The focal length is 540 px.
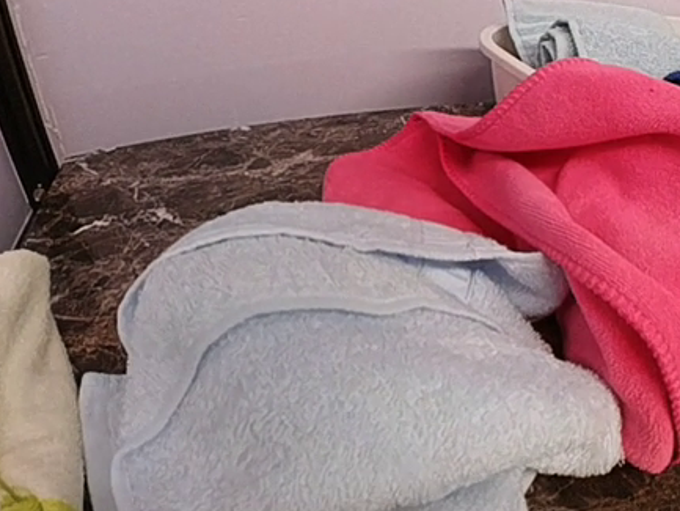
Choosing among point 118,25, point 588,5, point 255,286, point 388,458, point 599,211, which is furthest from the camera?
point 118,25

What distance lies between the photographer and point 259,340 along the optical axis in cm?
15.4

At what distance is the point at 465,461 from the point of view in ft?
0.470

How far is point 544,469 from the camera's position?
0.158 m

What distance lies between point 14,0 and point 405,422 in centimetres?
43.3

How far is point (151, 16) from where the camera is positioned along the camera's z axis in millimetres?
383

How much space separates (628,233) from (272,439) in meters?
0.154

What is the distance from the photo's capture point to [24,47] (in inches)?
14.83

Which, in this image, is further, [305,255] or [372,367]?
[305,255]

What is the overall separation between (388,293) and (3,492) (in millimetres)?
156

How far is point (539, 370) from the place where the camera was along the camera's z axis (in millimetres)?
165

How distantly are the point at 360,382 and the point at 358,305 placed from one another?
0.092 ft

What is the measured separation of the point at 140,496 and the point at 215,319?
0.198 ft

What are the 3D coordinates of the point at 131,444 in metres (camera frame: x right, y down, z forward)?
(-0.067, 0.061, 0.158)

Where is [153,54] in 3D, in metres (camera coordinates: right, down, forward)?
(-0.151, -0.166, 0.403)

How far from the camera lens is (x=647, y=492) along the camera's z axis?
169 mm

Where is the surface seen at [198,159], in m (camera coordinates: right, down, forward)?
(-0.104, -0.071, 0.385)

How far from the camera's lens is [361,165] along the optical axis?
1.046 feet

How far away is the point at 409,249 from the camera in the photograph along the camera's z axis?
19.8 centimetres

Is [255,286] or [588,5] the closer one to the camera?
[255,286]

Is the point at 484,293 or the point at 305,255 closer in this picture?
the point at 305,255

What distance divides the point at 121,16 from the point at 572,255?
377 millimetres

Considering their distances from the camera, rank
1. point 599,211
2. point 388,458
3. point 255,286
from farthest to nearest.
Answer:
point 599,211 → point 255,286 → point 388,458
